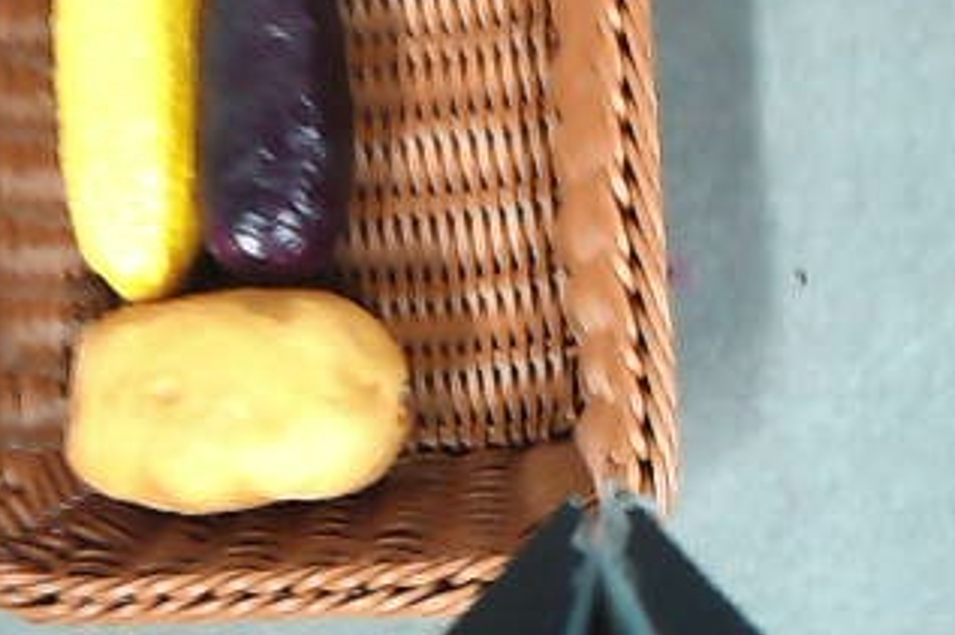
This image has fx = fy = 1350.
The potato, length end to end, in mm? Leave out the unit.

82

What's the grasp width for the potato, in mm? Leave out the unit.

54

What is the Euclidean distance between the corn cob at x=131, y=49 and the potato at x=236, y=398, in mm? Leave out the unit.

94

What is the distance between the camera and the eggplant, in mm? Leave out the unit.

347

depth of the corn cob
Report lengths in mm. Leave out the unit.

343

